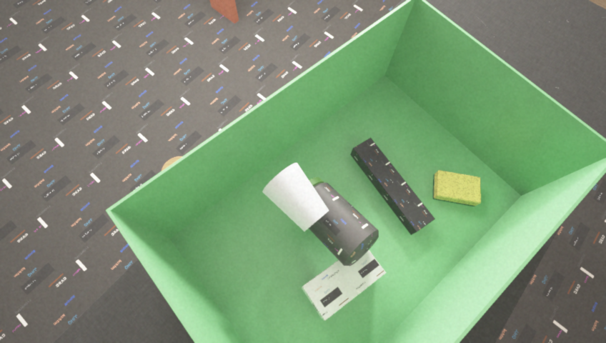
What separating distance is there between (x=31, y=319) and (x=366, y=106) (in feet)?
5.362

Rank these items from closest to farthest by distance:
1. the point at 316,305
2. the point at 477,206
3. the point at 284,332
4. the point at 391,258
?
1. the point at 316,305
2. the point at 284,332
3. the point at 391,258
4. the point at 477,206

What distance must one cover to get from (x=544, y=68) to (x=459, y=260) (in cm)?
54.2

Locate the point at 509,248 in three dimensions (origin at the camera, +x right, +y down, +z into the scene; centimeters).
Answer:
(30.6, 11.4, 48.3)

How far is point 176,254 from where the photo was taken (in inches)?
22.98

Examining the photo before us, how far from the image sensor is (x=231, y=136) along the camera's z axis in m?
0.492

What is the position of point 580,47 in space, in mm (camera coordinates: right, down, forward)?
(700, -313, 823)

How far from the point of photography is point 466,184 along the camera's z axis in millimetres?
650

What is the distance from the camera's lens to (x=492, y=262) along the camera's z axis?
488 mm

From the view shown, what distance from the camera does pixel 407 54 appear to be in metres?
0.674

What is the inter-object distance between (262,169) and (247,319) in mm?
285

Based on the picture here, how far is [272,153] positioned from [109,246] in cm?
123.3

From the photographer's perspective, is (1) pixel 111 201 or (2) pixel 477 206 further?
(1) pixel 111 201

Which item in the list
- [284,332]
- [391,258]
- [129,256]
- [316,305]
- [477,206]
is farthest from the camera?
[129,256]

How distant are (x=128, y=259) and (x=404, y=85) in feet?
4.551

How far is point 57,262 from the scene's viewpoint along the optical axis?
57.53 inches

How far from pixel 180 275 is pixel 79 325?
238 millimetres

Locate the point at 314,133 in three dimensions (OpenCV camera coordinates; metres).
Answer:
(0.024, -0.083, 0.712)

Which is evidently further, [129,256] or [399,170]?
[129,256]

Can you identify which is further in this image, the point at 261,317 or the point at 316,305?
the point at 261,317

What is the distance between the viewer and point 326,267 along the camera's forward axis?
0.611m

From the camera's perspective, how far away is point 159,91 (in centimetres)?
179.9

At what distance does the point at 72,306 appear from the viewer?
1399 mm
